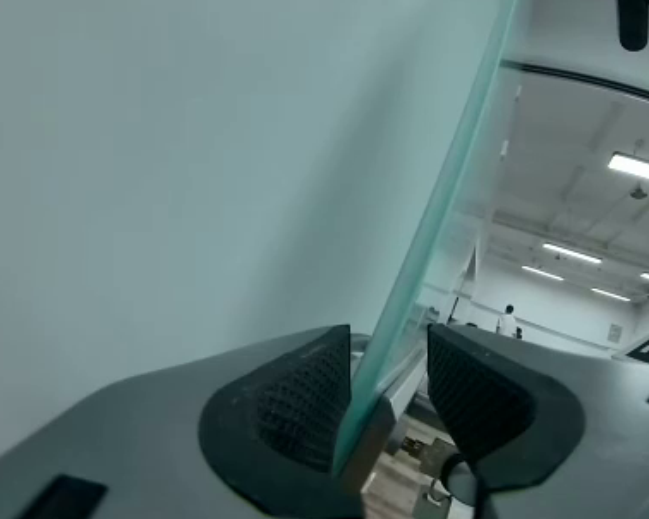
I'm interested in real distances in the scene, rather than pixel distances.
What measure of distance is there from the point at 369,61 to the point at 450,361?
0.263 meters

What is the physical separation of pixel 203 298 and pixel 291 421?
149 millimetres

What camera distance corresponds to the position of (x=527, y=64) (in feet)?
2.567

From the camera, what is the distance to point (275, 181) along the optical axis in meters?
0.204

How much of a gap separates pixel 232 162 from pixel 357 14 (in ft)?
0.569

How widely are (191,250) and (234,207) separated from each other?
0.138ft

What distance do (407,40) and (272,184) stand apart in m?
0.236

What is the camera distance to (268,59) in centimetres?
14.6

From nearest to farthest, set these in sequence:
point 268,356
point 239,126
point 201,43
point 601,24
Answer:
point 268,356 < point 201,43 < point 239,126 < point 601,24

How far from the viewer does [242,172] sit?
17.9cm

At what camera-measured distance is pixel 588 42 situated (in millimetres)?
575

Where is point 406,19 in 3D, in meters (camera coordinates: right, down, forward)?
(0.079, -0.270, 0.205)

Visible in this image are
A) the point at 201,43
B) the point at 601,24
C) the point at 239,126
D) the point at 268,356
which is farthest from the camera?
the point at 601,24

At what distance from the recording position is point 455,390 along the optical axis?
79 mm

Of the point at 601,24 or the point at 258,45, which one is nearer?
the point at 258,45

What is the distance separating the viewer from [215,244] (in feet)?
0.624

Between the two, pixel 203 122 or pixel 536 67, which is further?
pixel 536 67

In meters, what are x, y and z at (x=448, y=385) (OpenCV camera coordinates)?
(0.041, 0.047, 0.083)

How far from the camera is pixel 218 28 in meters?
0.115

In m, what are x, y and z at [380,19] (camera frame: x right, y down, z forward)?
(0.044, -0.236, 0.186)

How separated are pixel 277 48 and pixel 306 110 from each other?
0.054 m

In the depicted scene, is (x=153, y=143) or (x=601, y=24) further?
(x=601, y=24)

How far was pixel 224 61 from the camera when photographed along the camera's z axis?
0.129 m
